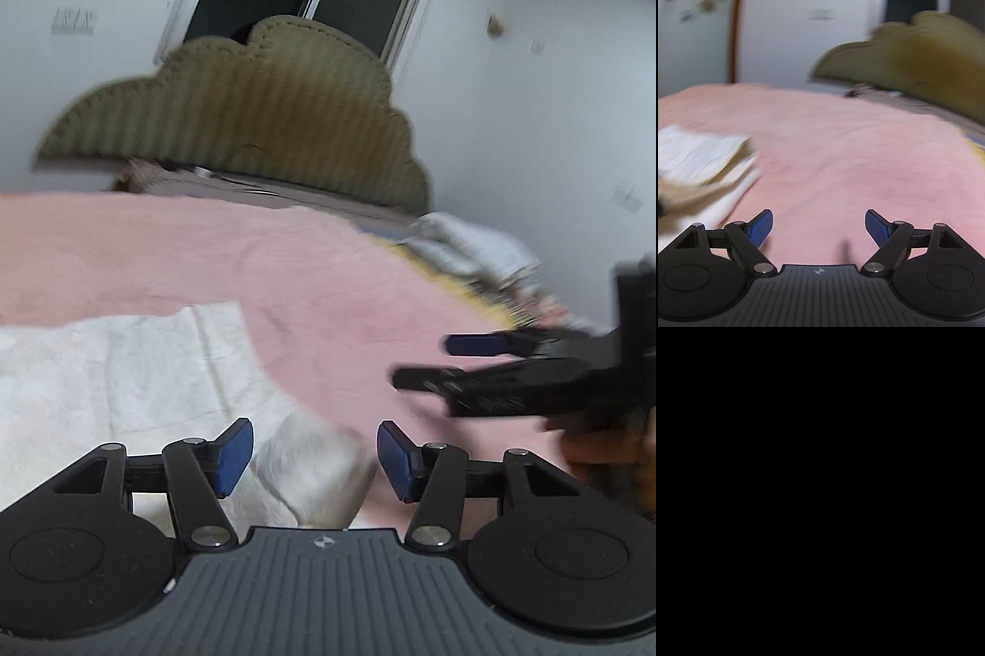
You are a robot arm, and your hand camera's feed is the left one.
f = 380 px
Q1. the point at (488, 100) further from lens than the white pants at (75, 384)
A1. Yes.

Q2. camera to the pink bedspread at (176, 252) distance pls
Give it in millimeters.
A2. 418

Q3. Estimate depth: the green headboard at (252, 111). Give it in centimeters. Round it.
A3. 132

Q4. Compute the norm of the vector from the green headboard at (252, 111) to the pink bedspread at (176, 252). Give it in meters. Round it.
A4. 1.20

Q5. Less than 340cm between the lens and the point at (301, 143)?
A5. Yes.

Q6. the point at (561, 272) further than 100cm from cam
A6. Yes.

